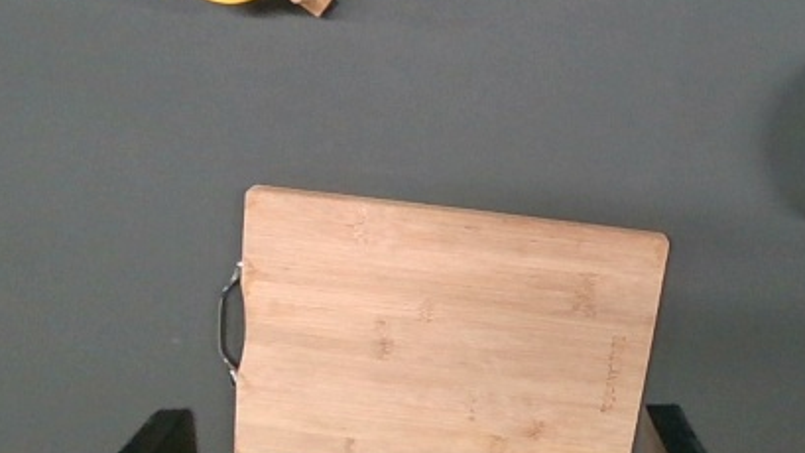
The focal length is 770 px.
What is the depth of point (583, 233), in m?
0.59
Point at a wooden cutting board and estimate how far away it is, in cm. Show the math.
Pixel: (453, 347)
Opposite edges: (247, 323), (644, 370)
Size in the image = √((644 − 247)² + (370 − 323)²) = 400 px
Actual size ≈ 32.2 cm
Distance = focal length × actual size / size in the image = 770 × 32.2 / 400 = 62.0 cm
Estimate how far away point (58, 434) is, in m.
0.65
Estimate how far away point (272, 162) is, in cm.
59.7
